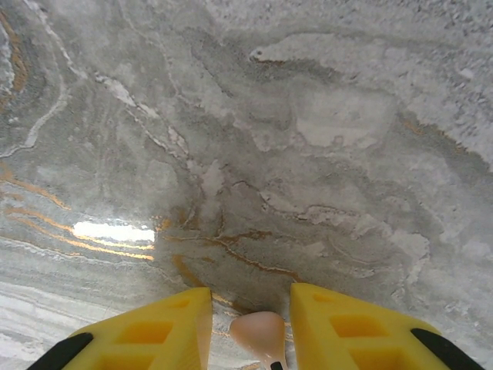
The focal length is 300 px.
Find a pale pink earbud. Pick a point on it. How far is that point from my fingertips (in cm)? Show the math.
Where the fingertips would meet: pixel (250, 299), depth ≈ 9.3 cm
Pale pink earbud: pixel (257, 331), depth ≈ 9.0 cm
Ahead = object depth - fingertip depth = 9.0 - 9.3 = -0.3 cm
Right of the fingertips ≈ 0.2 cm
Down from the fingertips ≈ 0.8 cm
Total distance = √(ahead² + right² + down²) = √((-0.3)² + 0.2² + 0.8²) = 0.9 cm
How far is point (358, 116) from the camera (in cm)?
7.6
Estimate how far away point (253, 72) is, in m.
0.073
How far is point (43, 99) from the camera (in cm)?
7.5
